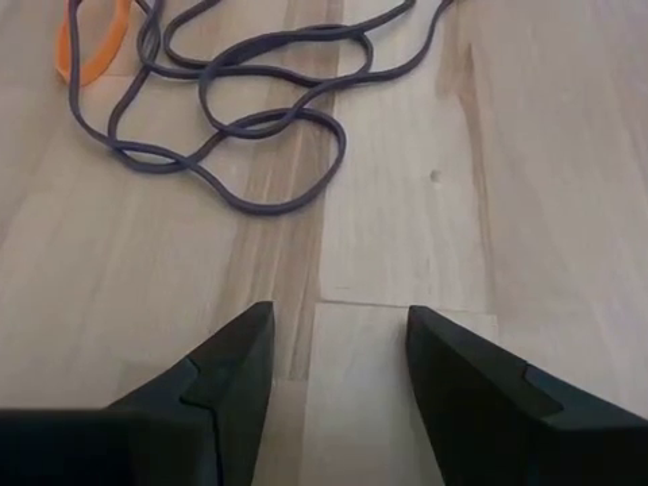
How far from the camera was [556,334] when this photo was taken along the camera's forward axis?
110 mm

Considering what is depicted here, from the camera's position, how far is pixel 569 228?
0.124 metres

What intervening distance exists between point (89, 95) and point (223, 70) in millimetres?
47

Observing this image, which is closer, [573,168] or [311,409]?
[311,409]

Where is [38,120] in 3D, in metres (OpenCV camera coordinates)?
(-0.097, -0.042, 0.143)

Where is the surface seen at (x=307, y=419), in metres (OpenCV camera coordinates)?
(-0.004, 0.041, 0.101)

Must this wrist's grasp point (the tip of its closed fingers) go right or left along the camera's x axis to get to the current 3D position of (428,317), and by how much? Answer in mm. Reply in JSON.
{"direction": "right", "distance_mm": 18}

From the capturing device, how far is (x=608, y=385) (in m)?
0.105

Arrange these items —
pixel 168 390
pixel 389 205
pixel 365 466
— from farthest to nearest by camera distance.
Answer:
pixel 389 205 > pixel 365 466 > pixel 168 390

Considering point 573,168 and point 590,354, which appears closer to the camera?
point 590,354

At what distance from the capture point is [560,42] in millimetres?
159

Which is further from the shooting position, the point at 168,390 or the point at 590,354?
the point at 590,354

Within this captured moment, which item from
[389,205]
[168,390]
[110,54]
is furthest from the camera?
[110,54]

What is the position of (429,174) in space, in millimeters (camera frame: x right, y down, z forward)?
(31, -20, 132)

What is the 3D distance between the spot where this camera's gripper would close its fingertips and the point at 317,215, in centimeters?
3.2

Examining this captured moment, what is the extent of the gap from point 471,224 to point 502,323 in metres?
0.029

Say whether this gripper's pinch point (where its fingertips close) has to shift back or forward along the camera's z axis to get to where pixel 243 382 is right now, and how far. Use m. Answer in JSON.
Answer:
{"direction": "back", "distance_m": 0.038}

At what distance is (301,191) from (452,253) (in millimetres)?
46

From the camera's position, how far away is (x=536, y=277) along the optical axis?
11.7cm

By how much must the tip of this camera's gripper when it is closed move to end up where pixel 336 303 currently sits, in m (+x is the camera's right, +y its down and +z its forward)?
(-0.002, -0.003, 0.005)

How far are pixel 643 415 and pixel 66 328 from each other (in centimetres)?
14.1

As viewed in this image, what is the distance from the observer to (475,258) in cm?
12.0

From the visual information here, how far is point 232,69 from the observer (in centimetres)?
15.1

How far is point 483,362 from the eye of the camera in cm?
7.6

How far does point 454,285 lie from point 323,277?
0.034 metres

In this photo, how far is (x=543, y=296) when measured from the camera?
0.115m

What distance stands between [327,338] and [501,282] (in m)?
0.048
